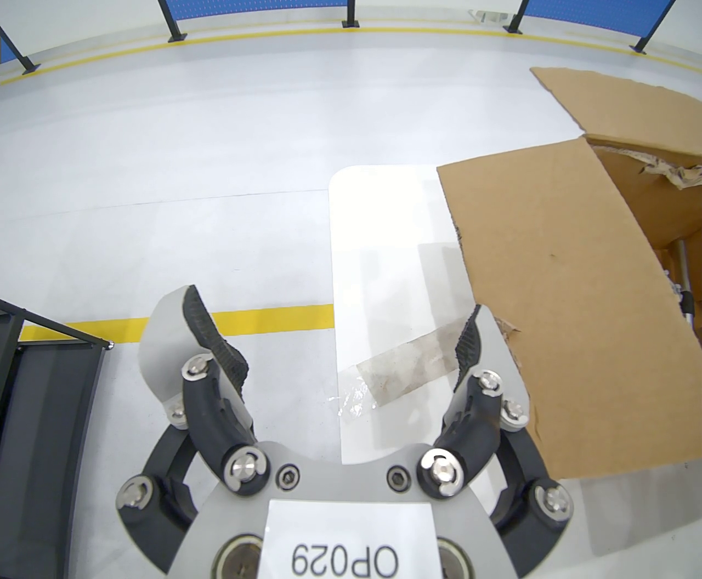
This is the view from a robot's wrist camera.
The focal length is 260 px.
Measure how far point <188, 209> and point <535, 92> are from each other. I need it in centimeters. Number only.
226.4
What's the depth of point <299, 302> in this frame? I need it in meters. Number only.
1.001
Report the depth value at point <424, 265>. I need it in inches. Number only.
12.9
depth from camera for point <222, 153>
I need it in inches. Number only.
53.1
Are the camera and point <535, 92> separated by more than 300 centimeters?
no
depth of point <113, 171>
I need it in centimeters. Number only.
130.7
